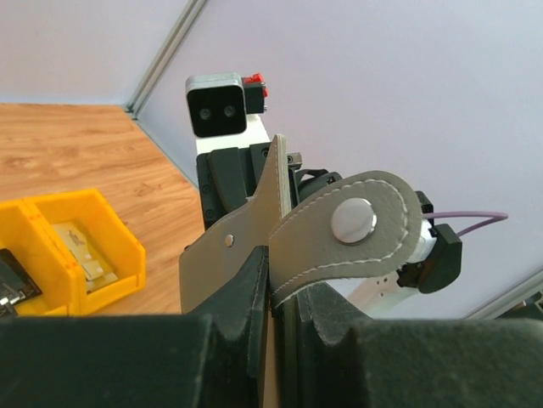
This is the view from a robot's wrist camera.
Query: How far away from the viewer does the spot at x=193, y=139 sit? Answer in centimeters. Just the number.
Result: 103.7
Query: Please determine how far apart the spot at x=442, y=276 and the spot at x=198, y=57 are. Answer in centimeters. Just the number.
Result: 80.6
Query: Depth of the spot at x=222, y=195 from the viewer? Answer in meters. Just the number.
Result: 0.243
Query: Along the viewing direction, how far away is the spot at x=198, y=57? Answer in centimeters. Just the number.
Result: 97.0
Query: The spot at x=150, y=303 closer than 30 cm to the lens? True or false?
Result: false
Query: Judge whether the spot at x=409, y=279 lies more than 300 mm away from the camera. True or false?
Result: true
